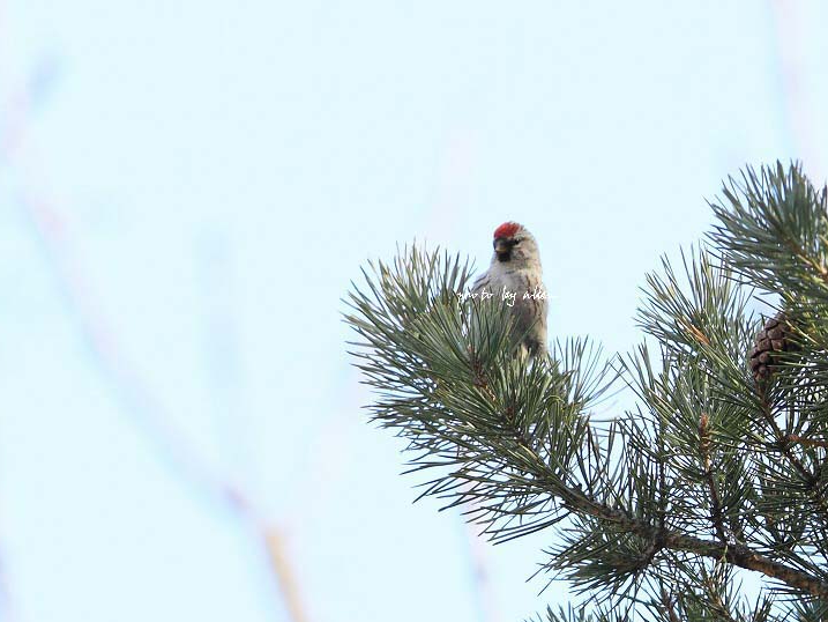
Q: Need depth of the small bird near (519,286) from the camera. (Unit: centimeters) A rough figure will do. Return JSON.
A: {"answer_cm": 133}
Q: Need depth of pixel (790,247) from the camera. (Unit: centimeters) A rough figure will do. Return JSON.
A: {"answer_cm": 82}
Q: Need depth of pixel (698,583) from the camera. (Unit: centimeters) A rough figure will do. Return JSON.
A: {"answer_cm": 96}
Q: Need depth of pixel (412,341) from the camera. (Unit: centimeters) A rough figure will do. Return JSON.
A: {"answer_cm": 93}
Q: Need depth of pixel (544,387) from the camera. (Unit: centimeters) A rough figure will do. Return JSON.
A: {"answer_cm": 93}
